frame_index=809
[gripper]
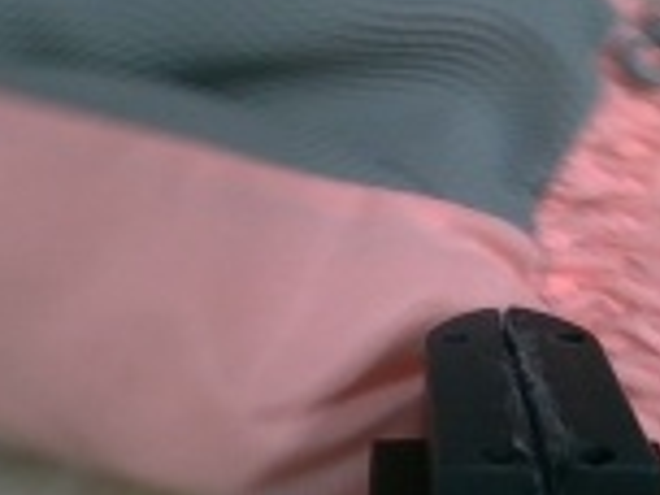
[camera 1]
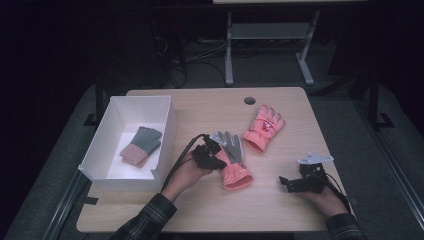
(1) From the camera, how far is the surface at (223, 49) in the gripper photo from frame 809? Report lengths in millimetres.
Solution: 150 millimeters
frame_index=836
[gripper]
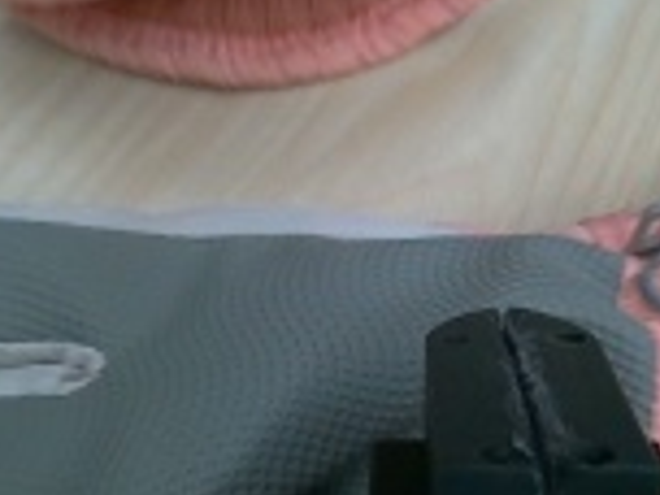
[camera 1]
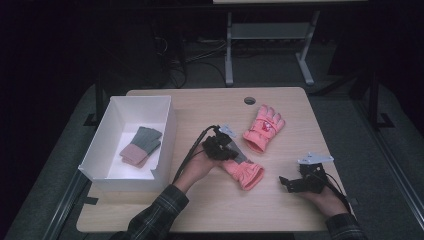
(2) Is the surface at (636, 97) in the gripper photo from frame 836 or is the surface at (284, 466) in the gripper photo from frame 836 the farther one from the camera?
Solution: the surface at (636, 97) in the gripper photo from frame 836
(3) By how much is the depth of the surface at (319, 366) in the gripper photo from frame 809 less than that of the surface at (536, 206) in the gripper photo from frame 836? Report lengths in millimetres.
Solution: 58 millimeters
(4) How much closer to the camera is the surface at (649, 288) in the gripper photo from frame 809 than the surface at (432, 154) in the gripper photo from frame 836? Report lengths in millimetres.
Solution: 40 millimeters
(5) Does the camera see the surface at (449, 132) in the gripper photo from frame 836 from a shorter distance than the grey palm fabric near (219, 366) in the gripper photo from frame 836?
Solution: no
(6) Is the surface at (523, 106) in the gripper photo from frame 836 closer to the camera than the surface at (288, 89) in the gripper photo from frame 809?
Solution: no
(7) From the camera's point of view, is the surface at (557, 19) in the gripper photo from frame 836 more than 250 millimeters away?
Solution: no
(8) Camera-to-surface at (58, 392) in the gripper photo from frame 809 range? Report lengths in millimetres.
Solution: 118 millimeters
